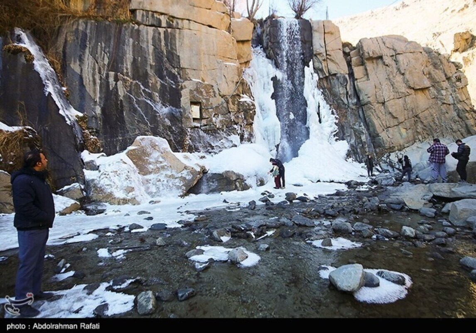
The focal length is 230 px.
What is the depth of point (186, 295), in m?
2.859
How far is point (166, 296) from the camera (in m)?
2.807
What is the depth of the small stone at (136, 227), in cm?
568.4
